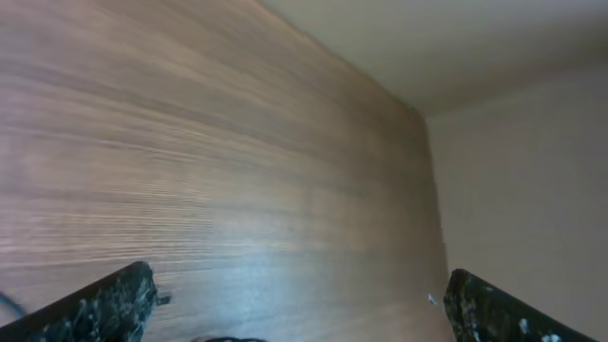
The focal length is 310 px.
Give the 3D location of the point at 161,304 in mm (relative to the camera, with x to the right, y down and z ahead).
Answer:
(-138, 128, 295)

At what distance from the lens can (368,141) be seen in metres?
0.658

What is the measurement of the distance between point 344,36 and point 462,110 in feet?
1.644

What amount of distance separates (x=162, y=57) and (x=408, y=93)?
640 mm

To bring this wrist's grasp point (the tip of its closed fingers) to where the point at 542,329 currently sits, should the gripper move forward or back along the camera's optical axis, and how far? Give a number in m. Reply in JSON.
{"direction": "back", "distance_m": 0.035}

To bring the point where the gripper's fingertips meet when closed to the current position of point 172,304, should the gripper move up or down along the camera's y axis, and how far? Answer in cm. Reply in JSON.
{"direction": "down", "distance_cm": 9.7}

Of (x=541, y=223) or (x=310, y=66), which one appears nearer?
(x=310, y=66)

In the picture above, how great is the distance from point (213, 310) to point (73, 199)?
0.175 meters

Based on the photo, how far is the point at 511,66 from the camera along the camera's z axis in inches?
27.93

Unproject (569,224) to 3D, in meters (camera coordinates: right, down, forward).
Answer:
(0.607, 0.121, 0.697)

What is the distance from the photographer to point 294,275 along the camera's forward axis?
1.405 feet

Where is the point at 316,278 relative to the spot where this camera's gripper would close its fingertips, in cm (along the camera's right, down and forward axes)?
(1.9, 12.7, 36.6)

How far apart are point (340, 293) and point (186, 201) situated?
0.294m

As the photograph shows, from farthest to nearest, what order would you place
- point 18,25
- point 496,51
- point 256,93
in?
1. point 496,51
2. point 256,93
3. point 18,25

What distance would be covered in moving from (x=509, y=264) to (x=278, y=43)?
0.757 meters

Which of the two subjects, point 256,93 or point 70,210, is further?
point 256,93

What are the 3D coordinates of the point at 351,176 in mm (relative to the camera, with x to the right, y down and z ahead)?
(90, 9, 587)

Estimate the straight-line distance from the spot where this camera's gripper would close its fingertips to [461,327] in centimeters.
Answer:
4.7

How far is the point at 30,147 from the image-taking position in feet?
0.807

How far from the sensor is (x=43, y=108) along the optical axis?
25.7 cm

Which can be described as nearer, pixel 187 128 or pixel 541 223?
pixel 187 128

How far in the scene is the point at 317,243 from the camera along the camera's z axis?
0.478 meters

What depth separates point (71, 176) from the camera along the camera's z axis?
0.262 m

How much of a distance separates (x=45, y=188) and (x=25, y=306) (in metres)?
0.089

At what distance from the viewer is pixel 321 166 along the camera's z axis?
20.56 inches

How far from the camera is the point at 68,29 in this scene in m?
0.282

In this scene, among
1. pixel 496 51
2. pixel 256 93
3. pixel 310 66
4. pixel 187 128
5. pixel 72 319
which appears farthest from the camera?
pixel 496 51
